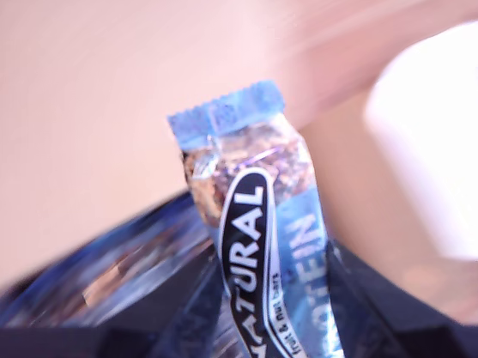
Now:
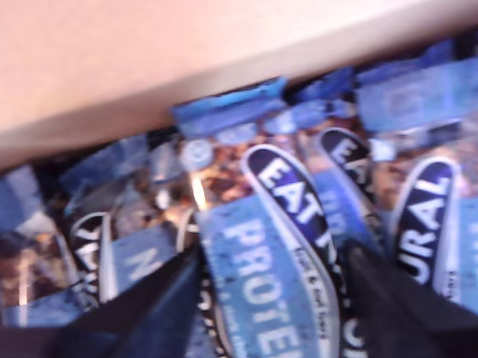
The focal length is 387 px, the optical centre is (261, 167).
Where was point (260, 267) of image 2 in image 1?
hidden
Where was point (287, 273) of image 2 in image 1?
hidden
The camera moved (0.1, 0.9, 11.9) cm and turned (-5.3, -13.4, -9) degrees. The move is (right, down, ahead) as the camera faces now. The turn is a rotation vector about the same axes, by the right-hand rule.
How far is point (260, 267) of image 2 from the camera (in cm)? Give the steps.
Same point in image 1: hidden, so can't triangulate
Estimated depth ≈ 11.5 cm
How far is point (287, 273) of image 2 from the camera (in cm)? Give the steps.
Same point in image 1: hidden, so can't triangulate
Estimated depth ≈ 11.6 cm
